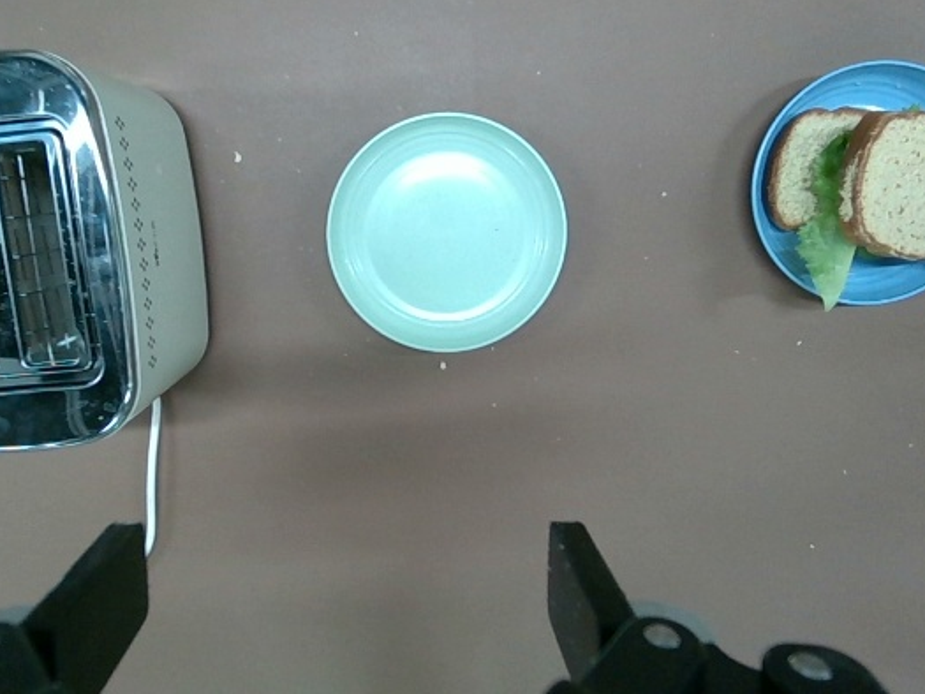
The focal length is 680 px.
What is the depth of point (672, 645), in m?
0.101
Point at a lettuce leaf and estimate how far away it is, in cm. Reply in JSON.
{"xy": [823, 249], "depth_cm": 52.8}
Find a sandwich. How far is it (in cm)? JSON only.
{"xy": [858, 178], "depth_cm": 49.4}
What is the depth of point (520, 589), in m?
0.630
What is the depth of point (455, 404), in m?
0.609
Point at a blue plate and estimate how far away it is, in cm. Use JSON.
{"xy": [878, 85], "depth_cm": 55.9}
